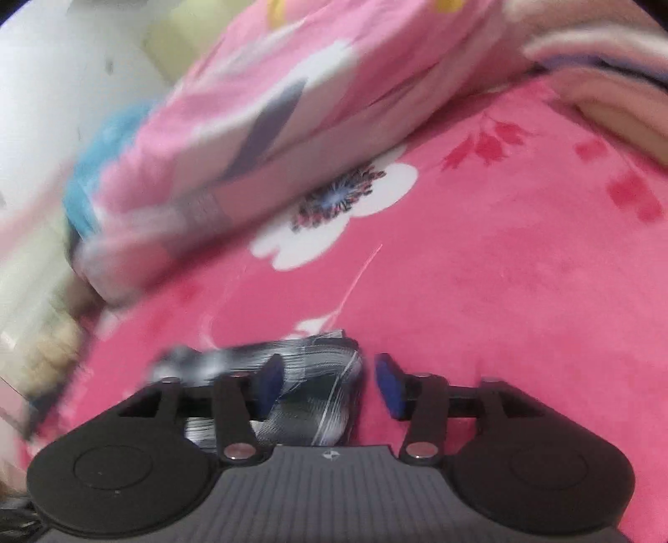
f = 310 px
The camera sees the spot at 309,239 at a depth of 346 millimetres.
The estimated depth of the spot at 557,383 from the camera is 111 millimetres.
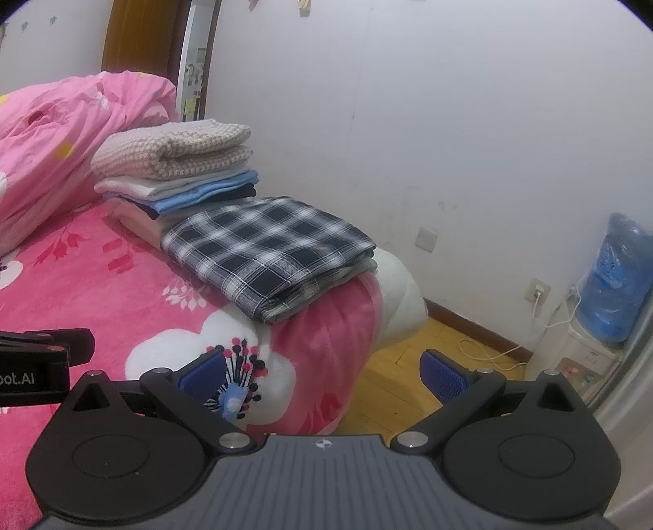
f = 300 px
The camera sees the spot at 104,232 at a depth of 528 millimetres.
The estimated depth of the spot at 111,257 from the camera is 458 millimetres.
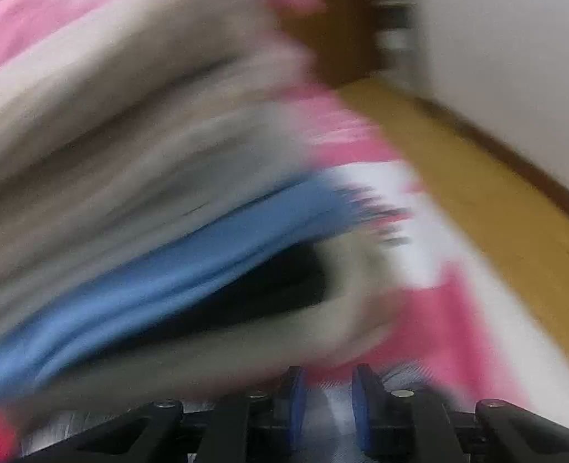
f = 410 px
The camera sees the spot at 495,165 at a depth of 1296 millimetres.
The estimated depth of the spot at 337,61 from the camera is 2196 millimetres.
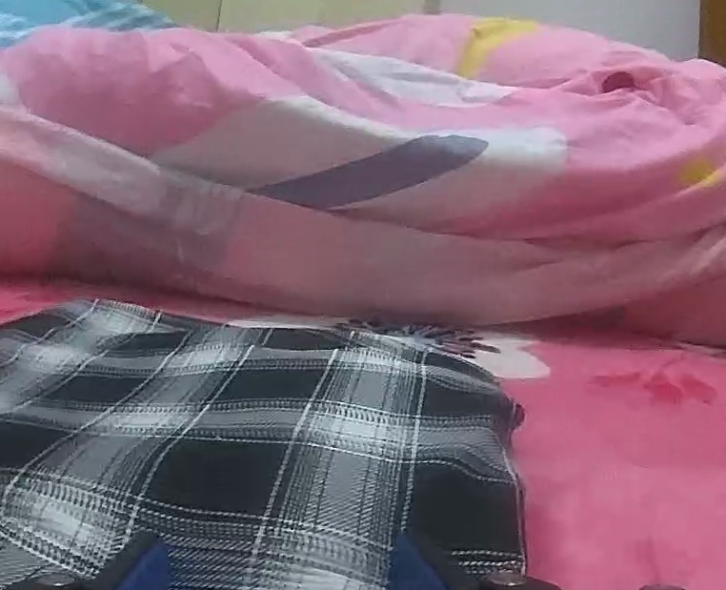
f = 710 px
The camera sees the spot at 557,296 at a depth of 625 millimetres.
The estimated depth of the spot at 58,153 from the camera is 582 millimetres.
